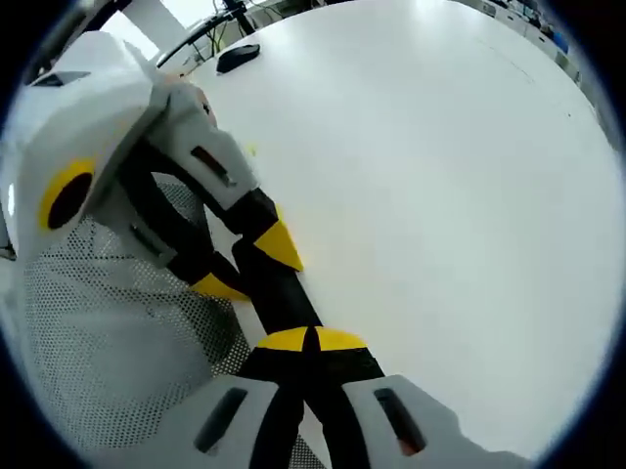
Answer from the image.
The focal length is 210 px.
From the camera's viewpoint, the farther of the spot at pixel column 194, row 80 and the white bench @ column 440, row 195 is the spot at pixel column 194, row 80.
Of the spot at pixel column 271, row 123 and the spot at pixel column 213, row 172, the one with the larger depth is the spot at pixel column 271, row 123.
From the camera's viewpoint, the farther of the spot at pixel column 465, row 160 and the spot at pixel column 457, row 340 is the spot at pixel column 465, row 160.
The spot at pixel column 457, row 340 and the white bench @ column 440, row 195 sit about 10.9 centimeters from each other.
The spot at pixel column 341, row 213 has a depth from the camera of 15.4 centimeters.
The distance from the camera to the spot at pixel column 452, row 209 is 12.8 centimeters.
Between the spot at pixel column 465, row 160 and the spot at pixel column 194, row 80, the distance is 60.6 centimeters.
